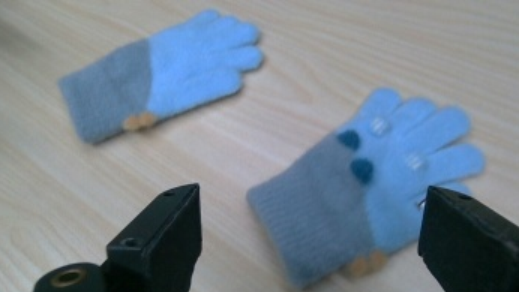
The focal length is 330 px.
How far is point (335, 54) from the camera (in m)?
0.227
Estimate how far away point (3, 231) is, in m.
0.184
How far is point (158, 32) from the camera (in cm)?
23.6
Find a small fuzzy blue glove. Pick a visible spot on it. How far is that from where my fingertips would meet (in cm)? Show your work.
Where the fingertips would meet: pixel (304, 198), depth ≈ 11.2 cm
Small fuzzy blue glove: pixel (176, 71), depth ≈ 21.6 cm
Ahead = object depth - fingertip depth = 21.6 - 11.2 = 10.4 cm
Right of the fingertips ≈ -7.7 cm
Down from the fingertips ≈ -7.9 cm
Straight-line distance = √(ahead² + right² + down²) = √(10.4² + (-7.7)² + (-7.9)²) = 15.2 cm
